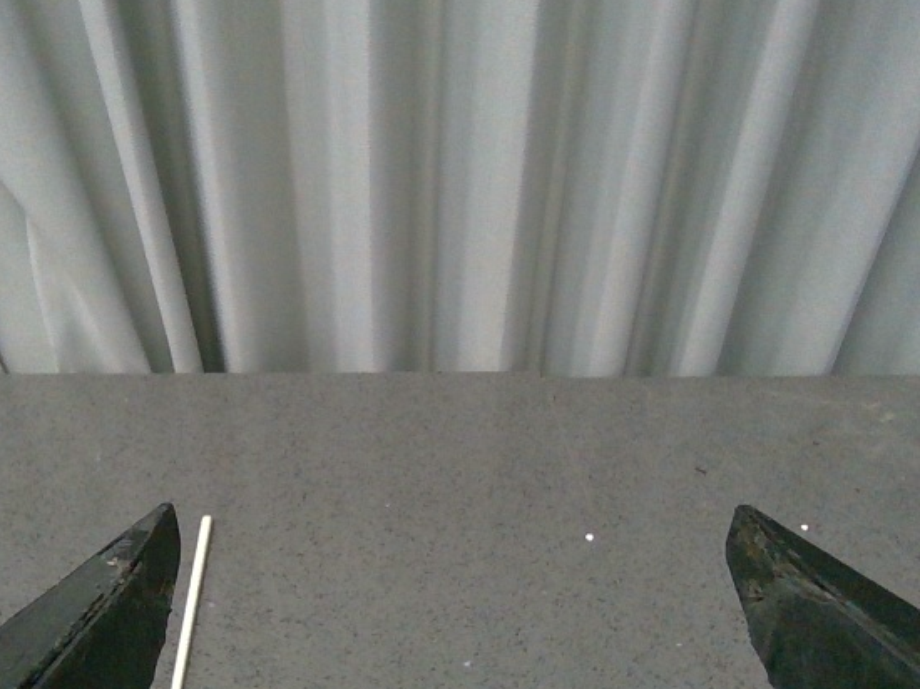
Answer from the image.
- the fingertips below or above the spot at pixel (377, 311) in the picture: below
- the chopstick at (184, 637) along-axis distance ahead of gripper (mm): 195
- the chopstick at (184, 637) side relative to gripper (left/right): left
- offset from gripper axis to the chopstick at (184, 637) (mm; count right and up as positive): -132, -276
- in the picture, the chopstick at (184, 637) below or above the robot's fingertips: below
